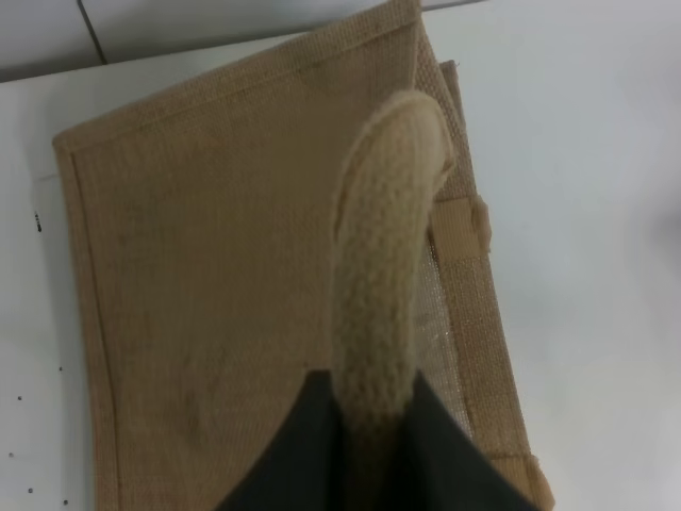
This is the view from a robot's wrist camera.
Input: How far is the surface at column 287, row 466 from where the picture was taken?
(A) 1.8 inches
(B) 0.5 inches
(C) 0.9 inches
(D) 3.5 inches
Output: D
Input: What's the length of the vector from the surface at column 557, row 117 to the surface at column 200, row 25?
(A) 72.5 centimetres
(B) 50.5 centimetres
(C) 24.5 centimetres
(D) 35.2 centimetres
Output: C
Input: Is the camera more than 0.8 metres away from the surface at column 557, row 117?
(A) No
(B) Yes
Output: A
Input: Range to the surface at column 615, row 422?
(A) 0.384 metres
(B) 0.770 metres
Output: A
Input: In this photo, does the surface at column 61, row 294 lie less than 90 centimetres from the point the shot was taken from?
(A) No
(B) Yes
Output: B
